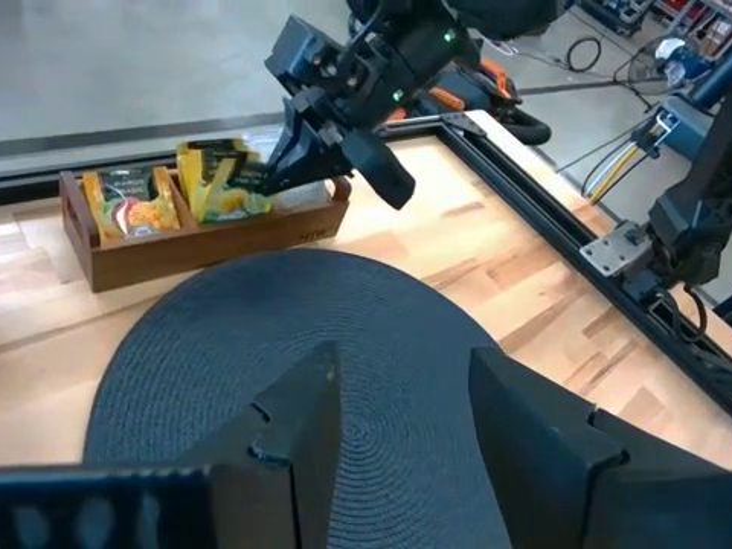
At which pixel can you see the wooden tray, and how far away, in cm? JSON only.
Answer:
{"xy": [211, 252], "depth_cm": 43.1}

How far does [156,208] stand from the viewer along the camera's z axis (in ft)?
1.352

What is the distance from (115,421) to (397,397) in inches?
8.49

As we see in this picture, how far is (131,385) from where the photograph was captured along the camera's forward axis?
1.147ft

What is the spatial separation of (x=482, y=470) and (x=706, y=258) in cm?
38.3

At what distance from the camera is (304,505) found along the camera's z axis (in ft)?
0.219

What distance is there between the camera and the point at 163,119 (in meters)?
1.983

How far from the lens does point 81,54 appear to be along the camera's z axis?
2.077 meters

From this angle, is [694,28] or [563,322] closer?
[563,322]

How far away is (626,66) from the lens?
4.320 m

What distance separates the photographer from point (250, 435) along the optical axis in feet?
0.213

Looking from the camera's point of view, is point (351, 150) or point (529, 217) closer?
point (351, 150)

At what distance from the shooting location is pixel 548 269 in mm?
632

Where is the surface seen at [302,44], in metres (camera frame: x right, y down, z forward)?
(-0.049, -0.176, 0.380)

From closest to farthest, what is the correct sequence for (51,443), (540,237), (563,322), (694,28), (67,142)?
(51,443)
(563,322)
(540,237)
(67,142)
(694,28)

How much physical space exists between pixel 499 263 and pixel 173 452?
1.390 ft

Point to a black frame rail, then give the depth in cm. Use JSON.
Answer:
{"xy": [540, 208], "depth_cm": 69.8}

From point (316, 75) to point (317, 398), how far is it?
1.169 ft

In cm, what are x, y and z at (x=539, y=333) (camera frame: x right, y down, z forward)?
(19.2, 6.5, 54.5)
